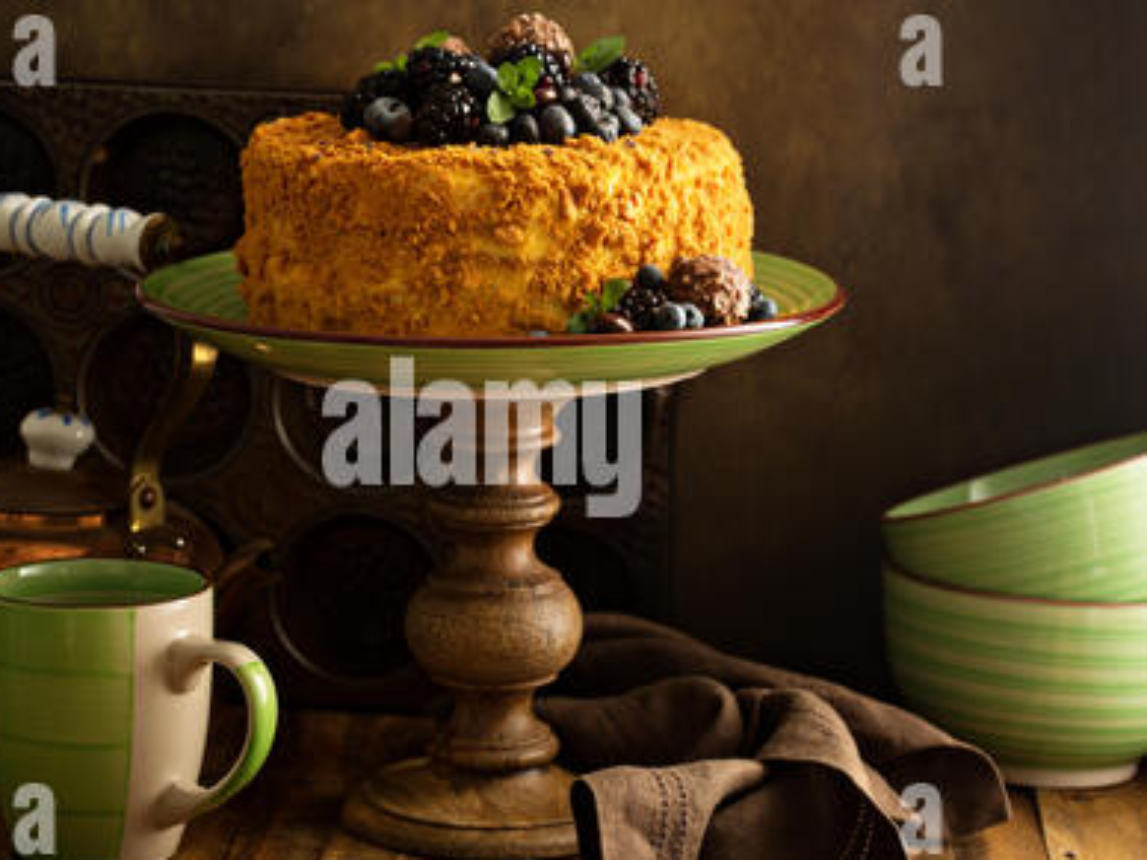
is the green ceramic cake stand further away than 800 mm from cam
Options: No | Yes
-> Yes
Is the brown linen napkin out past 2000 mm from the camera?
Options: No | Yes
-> No
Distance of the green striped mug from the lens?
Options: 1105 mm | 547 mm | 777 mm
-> 1105 mm
